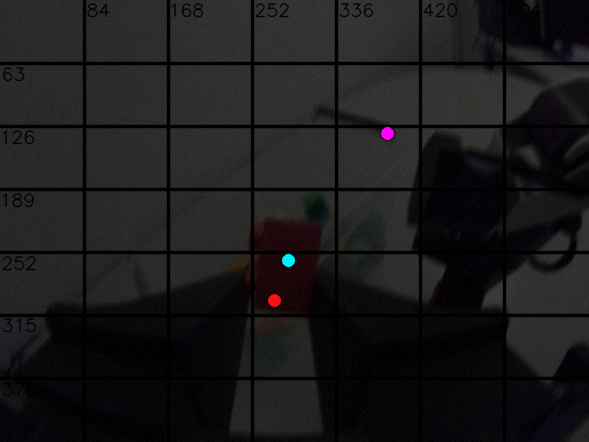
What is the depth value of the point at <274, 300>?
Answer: 9.2 cm
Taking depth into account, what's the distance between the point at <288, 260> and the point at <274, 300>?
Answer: 1.5 cm
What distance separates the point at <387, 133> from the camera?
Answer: 26.4 cm
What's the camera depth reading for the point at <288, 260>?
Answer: 9.2 cm
